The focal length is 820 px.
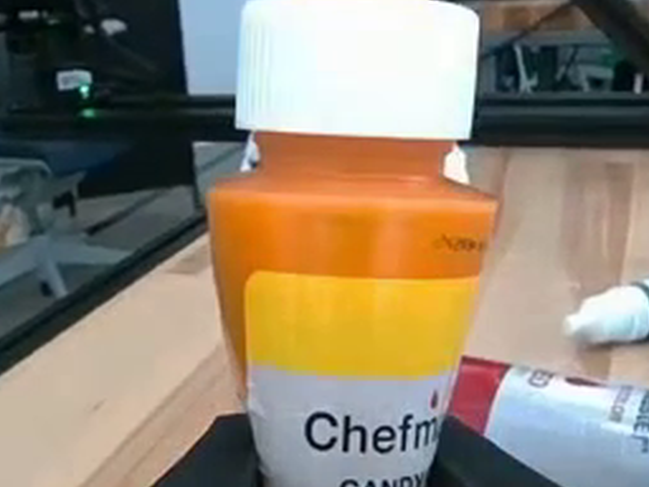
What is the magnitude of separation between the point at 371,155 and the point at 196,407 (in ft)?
0.551

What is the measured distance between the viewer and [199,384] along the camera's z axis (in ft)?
0.833

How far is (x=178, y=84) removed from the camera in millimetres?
672

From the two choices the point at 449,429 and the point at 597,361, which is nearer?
the point at 449,429

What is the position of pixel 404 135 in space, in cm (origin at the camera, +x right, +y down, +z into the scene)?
(0.8, -1.1, 8.7)

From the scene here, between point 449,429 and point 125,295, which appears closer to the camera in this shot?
point 449,429

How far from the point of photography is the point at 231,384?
0.831ft

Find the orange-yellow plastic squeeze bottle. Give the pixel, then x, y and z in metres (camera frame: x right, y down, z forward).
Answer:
[348,376], at (0.002, 0.014, 0.087)

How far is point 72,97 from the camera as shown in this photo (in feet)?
2.108

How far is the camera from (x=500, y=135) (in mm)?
525

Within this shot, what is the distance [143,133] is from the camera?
0.625 meters

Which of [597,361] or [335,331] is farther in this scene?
[597,361]

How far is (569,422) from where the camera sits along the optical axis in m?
0.167

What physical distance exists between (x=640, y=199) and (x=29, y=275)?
2.392 m

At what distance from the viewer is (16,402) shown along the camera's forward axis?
0.248 meters

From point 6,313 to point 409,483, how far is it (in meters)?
2.429

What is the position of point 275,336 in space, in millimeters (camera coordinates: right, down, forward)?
(-5, 10, 88)

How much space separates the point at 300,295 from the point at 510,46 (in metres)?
1.478
